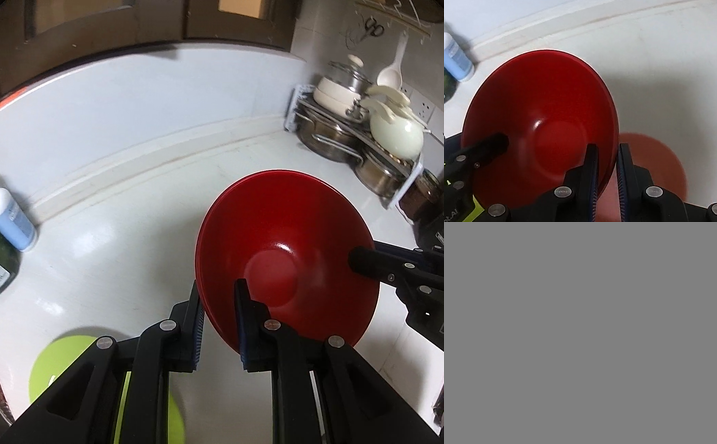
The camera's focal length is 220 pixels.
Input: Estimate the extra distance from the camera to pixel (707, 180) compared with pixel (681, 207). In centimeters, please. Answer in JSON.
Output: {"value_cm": 17.3}
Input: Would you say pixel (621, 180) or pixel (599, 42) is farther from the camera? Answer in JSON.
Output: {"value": "pixel (599, 42)"}
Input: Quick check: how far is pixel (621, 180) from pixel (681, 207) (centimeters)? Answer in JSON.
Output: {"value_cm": 3.1}
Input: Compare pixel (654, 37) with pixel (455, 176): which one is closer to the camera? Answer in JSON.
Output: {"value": "pixel (455, 176)"}
